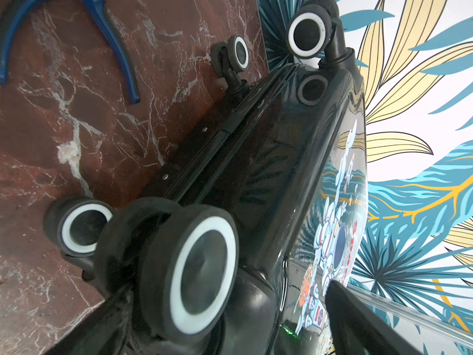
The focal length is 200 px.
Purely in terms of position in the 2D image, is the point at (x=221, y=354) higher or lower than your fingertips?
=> Lower.
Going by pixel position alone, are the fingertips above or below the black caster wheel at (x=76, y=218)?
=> Below.
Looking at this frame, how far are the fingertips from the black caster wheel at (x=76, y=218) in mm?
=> 178 millimeters.
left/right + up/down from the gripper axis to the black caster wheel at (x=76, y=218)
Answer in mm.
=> Left 149 millimeters / down 33 millimeters.
